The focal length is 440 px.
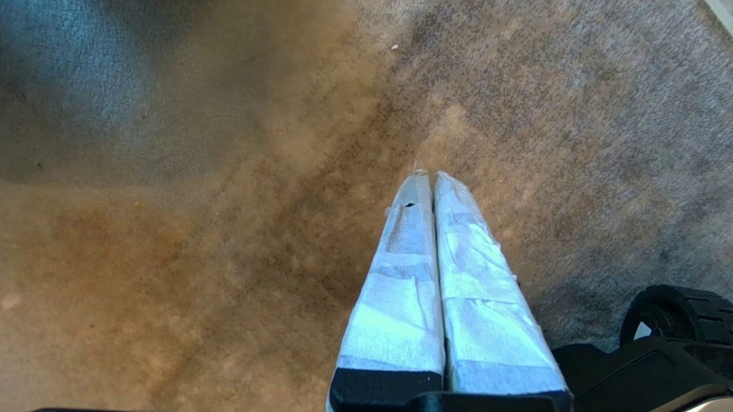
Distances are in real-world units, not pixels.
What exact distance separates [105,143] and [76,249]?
0.140 metres

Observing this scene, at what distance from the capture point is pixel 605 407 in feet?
1.044

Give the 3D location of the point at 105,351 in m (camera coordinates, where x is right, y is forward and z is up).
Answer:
(-0.338, 0.574, -0.189)

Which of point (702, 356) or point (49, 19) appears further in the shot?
point (49, 19)

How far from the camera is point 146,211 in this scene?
1.736 feet

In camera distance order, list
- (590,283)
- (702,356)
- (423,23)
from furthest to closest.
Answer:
(590,283), (423,23), (702,356)

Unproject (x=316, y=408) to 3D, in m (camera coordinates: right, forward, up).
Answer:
(-0.065, 0.575, -0.270)

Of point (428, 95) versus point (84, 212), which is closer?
point (428, 95)

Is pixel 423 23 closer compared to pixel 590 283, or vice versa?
pixel 423 23

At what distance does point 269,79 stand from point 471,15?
231mm

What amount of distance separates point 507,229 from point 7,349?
0.658 metres

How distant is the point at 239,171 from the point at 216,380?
28.1 cm

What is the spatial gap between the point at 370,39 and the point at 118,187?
0.343 m

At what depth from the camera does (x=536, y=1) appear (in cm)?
45.1

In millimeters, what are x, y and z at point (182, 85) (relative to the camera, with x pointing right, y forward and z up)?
(-204, 494, 134)

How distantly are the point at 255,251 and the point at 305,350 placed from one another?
14.5cm

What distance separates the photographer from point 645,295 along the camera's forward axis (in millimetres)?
486

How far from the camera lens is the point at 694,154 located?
47.4 cm

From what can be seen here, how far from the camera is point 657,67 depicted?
0.457m

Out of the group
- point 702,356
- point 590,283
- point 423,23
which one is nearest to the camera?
point 702,356

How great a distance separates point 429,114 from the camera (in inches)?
19.04

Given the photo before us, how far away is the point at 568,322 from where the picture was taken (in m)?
0.528

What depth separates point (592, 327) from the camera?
528mm
